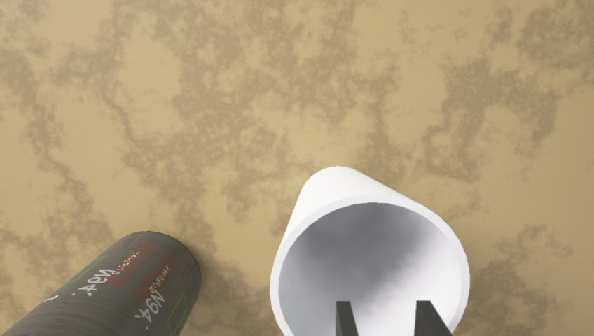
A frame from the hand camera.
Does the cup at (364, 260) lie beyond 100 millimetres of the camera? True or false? true
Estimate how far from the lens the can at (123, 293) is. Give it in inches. roughly 6.4 inches
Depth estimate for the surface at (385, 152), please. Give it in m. roughly 0.221 metres
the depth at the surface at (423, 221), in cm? roughly 13.9 centimetres
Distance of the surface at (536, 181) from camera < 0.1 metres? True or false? false
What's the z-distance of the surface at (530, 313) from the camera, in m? roughly 0.244 metres
